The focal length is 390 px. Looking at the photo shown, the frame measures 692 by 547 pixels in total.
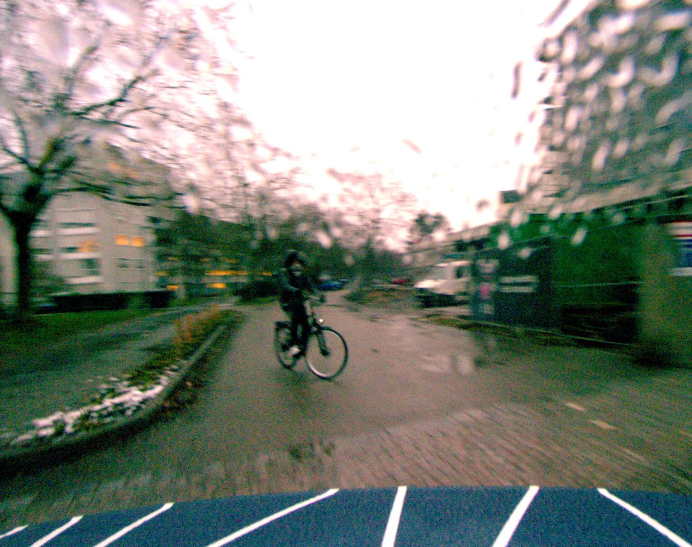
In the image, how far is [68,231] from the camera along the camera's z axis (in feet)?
180

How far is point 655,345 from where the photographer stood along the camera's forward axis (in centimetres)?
453

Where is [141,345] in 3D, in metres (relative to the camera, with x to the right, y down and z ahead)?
(-4.94, 1.80, 10.54)

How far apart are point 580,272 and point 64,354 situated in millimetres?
12134

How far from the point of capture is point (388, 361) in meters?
7.00

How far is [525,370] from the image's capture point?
5.43 meters

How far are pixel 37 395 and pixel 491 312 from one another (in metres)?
8.24

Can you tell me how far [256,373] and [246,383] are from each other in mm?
644

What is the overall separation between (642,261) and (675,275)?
444 millimetres

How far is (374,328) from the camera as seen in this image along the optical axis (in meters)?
12.3

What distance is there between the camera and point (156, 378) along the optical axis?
6.42m

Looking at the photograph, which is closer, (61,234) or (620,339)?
(620,339)

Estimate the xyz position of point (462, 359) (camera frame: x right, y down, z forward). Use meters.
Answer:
(2.13, 1.52, 6.65)

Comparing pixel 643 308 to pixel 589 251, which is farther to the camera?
pixel 589 251

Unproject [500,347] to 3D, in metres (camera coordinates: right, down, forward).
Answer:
(3.24, 1.51, 7.57)

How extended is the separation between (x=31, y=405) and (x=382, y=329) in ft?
26.3

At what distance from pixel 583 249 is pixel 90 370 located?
10.8 m

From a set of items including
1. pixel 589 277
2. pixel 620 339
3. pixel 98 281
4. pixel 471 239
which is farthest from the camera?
pixel 98 281

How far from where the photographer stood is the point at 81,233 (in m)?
54.3

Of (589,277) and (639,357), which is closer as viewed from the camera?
(639,357)

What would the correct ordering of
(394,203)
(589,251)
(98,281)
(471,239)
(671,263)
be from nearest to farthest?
1. (671,263)
2. (589,251)
3. (394,203)
4. (471,239)
5. (98,281)

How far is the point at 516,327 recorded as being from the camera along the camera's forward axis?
7.68 meters

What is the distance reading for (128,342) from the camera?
35.7ft
